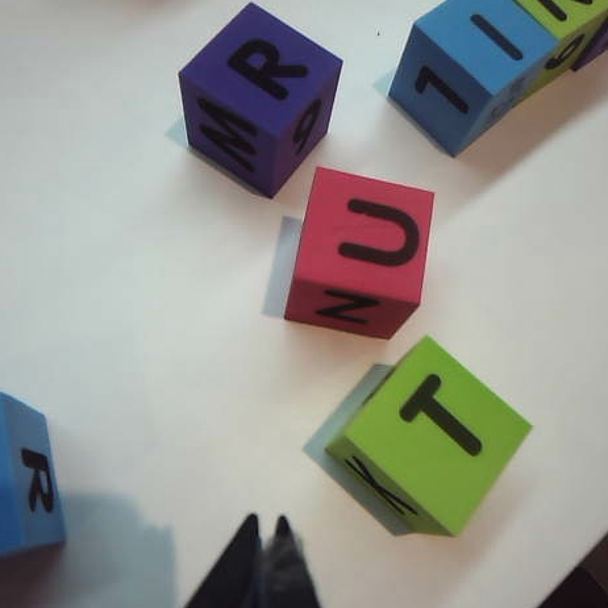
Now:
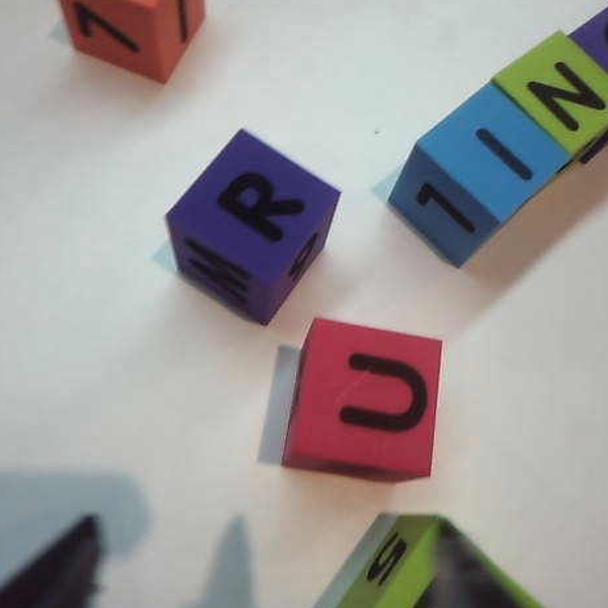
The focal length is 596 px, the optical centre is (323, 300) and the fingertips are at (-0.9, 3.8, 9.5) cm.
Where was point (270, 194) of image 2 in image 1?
[277, 59]
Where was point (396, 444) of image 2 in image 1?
[390, 275]
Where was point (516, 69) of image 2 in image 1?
out of view
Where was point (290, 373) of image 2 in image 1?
[293, 237]
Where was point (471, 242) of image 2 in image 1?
[465, 126]
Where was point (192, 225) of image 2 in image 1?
[203, 80]
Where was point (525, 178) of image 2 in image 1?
[516, 58]
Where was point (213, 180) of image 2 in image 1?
[224, 44]
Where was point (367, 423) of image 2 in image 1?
[364, 258]
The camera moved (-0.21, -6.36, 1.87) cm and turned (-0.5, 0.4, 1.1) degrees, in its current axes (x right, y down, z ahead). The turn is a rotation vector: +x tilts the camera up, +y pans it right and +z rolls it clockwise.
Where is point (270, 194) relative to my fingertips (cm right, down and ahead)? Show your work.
Match in image 1: (277, 59)
Lens distortion: small
Without the rotation = (277, 59) rotated by (0.5, -0.4, -1.1) degrees = (268, 54)
Parallax in y = 54 - 194 = -140 px
Pixels from centre = 54 - 300 = -246 px
Depth = (focal length · move down - pixels from centre · move ahead) / parallax = (596 · (-6.36) - (-246) · 1.87) / (-140) = (-3790.56 - (-460.02)) / (-140) = -3330.54 / (-140) = 23.8 cm
Right of the camera = (x - centre x) · depth / focal length = (270 - 323) · 23.8 / 596 = -2.1 cm
Down from the camera = (y - centre y) · depth / focal length = (194 - 300) · 23.8 / 596 = -4.2 cm
Offset = (right, down, depth) - fingertips = (-2.1, -4.2, 23.8) - (-0.9, 3.8, 9.5) = (-1.2, -8.0, 14.3) cm
Between the fingers? no
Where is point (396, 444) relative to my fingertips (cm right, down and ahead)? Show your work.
Match in image 1: (390, 275)
Lens distortion: small
Without the rotation = (390, 275) rotated by (0.5, -0.4, -1.1) degrees = (385, 269)
Parallax in y = 269 - 444 = -175 px
Pixels from centre = 269 - 300 = -31 px
Depth = (focal length · move down - pixels from centre · move ahead) / parallax = (596 · (-6.36) - (-31) · 1.87) / (-175) = (-3790.56 - (-57.97)) / (-175) = -3732.59 / (-175) = 21.3 cm
Right of the camera = (x - centre x) · depth / focal length = (396 - 323) · 21.3 / 596 = 2.6 cm
Down from the camera = (y - centre y) · depth / focal length = (444 - 300) · 21.3 / 596 = 5.1 cm
Offset = (right, down, depth) - fingertips = (2.6, 5.1, 21.3) - (-0.9, 3.8, 9.5) = (3.5, 1.3, 11.8) cm
Between the fingers? no
